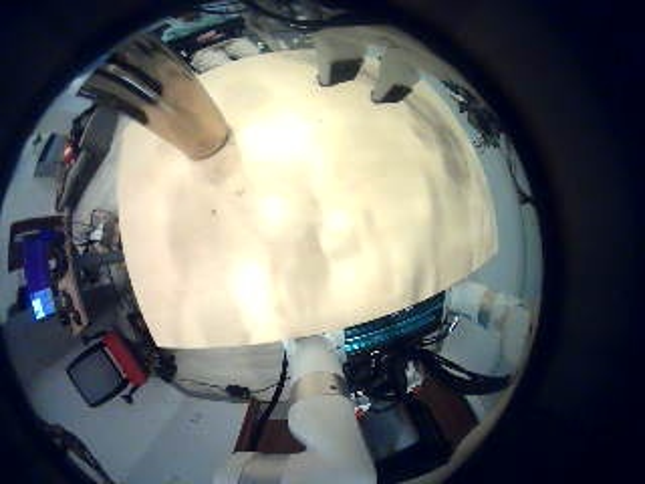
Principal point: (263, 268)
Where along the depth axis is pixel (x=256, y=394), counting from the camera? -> Roughly 117.7 cm
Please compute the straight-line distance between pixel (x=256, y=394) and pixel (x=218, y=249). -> Roughly 153.6 cm
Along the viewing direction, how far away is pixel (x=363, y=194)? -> Roughly 21.6 cm
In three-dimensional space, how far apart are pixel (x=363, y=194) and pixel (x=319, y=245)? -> Roughly 12.2 cm
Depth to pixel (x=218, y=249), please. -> Roughly 27.1 cm
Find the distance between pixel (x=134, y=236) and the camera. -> Roughly 30.1 cm
